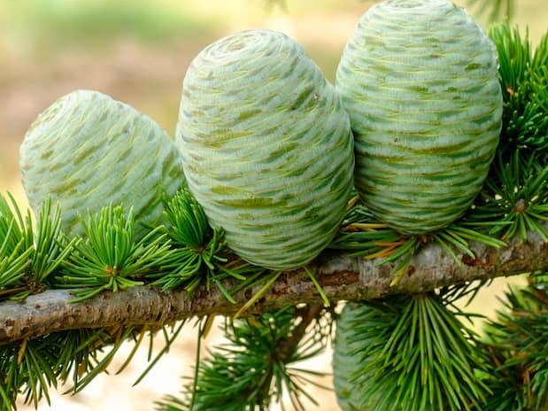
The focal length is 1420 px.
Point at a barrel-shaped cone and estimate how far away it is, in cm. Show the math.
Pixel: (266, 147)
Edges: (235, 34), (297, 266)
Size in pixels = √((297 - 235)² + (266 - 34)²) = 240 px
Actual size ≈ 7.9 cm
Distance = focal length · actual size / size in pixels = 1420 · 7.9 / 240 = 46.7 cm
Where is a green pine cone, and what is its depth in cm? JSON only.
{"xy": [420, 111], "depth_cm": 48.5}
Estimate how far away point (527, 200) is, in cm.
50.6
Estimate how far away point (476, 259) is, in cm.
50.0
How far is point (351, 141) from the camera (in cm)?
48.5
